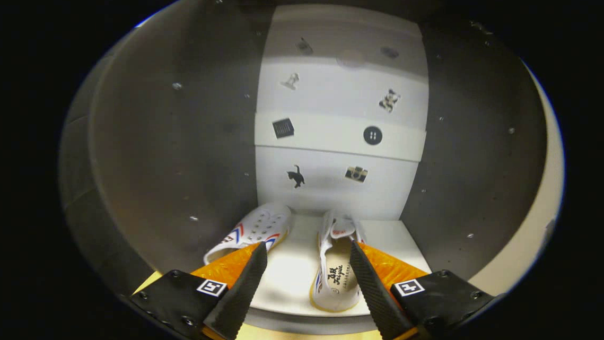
[request] Is the camera closer to the pale bottom shelf at (292, 277) than to the point at (368, 123)? Answer yes or no.
[reply] Yes.
[request] Depth reading at the point at (224, 62)?
[reply] 177 mm.
[request] distance from the white back panel at (340, 139) to the open shoe cabinet at (180, 155)?
[reply] 264 mm.
[request] The point at (333, 185): more than 140 mm from the lens or not? Answer yes or no.
[reply] Yes.
